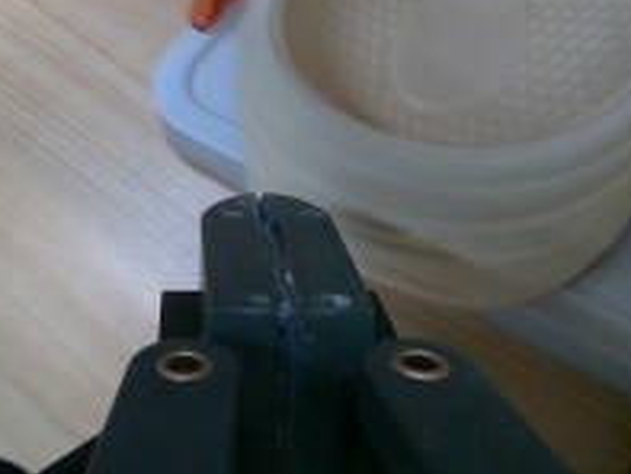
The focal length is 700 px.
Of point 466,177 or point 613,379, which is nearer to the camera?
point 466,177

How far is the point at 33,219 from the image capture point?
181 millimetres

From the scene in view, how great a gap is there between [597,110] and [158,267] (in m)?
0.106

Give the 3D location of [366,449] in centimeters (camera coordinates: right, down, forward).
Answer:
(0.5, 2.3, 7.8)

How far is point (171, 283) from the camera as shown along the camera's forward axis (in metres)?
0.171

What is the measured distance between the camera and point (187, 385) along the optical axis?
0.068 meters

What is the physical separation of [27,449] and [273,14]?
11.0 centimetres

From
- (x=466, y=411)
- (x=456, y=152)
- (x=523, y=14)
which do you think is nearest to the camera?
(x=466, y=411)

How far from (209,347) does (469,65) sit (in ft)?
0.290

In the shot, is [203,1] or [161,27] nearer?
[203,1]

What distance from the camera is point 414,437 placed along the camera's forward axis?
6.4cm

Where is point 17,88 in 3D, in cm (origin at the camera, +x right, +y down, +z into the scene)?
(-9.2, -4.6, 20.3)

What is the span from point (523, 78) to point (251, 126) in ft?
0.182

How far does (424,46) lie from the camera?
0.463ft

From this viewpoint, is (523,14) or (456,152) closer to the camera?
(456,152)

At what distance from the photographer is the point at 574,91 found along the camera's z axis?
13.3 cm

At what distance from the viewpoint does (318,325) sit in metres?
0.078

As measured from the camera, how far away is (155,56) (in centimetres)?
20.6

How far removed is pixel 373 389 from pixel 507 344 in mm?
96

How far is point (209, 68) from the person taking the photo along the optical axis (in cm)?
18.8

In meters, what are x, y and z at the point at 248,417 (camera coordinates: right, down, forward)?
(-0.008, 0.021, 0.080)

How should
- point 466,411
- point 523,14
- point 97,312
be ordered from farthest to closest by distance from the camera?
point 97,312
point 523,14
point 466,411

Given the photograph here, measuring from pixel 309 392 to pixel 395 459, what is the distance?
15 millimetres
